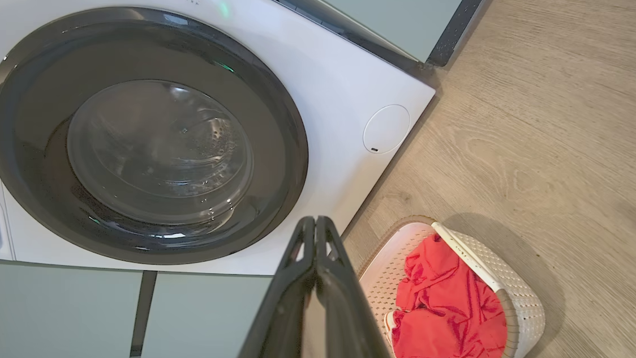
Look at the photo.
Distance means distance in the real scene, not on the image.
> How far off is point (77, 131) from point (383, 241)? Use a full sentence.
Going straight from point (383, 241) to point (77, 131) covers 53.8 centimetres.
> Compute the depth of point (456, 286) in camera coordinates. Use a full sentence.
From the look of it, point (456, 286) is 42.7 centimetres from the camera.
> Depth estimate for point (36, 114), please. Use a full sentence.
The scene depth at point (36, 114) is 38.6 centimetres.
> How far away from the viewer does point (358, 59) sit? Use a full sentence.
Point (358, 59) appears at a camera distance of 50.4 centimetres.
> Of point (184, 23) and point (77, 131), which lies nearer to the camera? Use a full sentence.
From the camera's viewpoint, the closer of point (184, 23) and point (77, 131) is point (184, 23).
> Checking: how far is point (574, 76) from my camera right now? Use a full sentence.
Point (574, 76) sits 42.5 centimetres from the camera.
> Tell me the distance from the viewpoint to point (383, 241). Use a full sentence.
The distance between the camera and point (383, 241) comes out to 48.4 centimetres.
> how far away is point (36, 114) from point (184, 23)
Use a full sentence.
Point (184, 23) and point (36, 114) sit about 26.2 centimetres from each other.
